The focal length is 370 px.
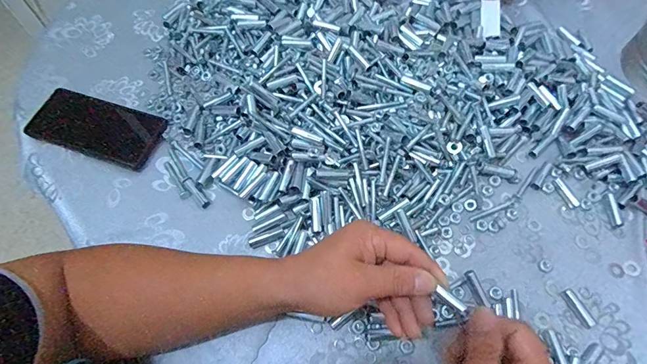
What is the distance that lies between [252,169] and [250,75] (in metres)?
0.141

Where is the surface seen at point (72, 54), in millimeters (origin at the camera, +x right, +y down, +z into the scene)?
(-362, -184, 535)

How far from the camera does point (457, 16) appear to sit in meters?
0.555

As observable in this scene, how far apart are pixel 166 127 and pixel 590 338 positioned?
528 millimetres

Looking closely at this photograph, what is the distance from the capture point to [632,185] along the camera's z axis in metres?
0.434

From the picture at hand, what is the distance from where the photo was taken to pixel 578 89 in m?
0.477

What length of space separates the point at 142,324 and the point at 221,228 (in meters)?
0.132

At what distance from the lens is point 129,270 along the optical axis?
32.6 centimetres

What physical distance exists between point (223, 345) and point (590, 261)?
1.317ft

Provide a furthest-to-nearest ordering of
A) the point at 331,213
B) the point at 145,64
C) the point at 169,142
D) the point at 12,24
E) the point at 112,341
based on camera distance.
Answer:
the point at 12,24, the point at 145,64, the point at 169,142, the point at 331,213, the point at 112,341

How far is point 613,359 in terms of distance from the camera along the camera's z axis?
0.365 metres

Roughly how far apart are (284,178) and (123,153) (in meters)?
0.209

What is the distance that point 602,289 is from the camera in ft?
1.298

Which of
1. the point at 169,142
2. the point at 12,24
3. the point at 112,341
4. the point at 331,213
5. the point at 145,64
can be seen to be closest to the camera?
the point at 112,341

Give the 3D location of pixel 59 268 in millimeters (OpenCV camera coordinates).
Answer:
(-221, 72, 311)

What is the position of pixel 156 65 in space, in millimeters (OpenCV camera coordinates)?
(-230, -161, 513)

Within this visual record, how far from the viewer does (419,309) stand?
309mm

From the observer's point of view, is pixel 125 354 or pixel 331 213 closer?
pixel 125 354

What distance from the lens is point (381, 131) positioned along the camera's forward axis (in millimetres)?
446

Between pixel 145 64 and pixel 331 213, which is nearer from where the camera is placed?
pixel 331 213

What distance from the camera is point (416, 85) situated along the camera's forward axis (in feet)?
1.499

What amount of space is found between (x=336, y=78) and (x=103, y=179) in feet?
1.013

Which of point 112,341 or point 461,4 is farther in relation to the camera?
point 461,4
